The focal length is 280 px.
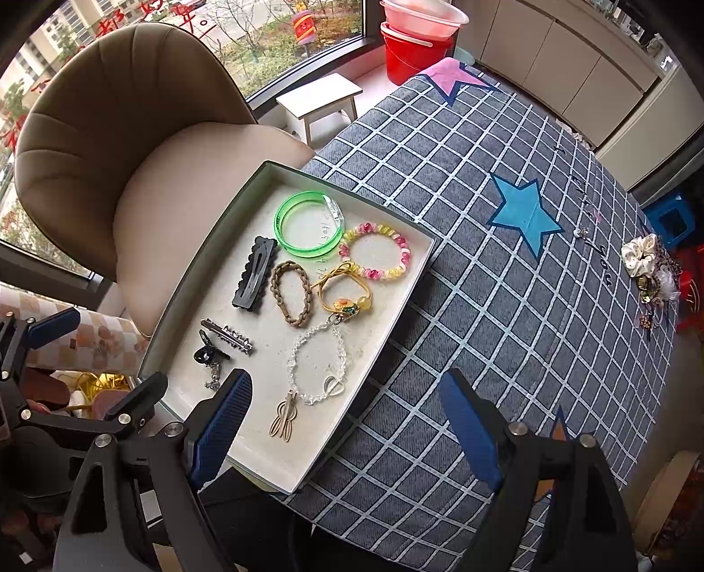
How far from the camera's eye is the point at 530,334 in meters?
0.267

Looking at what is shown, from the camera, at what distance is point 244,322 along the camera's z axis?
0.880 ft

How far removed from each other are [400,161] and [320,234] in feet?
0.471

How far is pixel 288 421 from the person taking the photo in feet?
0.804

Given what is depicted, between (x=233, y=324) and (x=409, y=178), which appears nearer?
(x=233, y=324)

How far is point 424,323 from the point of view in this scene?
0.272 m

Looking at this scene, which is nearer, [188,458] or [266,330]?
[188,458]

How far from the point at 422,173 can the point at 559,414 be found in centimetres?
35.1

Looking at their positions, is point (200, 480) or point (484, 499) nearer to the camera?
point (200, 480)

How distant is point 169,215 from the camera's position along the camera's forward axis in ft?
1.457

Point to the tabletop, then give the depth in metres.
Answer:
(509,308), 0.275 metres

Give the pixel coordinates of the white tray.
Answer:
(398, 281)

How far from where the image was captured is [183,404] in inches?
9.59

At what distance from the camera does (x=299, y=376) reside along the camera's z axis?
0.256 m

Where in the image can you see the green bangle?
(308,230)

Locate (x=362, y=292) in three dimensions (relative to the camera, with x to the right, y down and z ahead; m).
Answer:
(0.011, 0.006, 0.276)

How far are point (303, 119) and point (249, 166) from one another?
0.514m

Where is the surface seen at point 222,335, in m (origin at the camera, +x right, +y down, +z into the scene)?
(-0.134, 0.050, 0.259)

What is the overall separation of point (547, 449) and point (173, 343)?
33.7 cm

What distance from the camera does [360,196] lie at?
0.269 metres
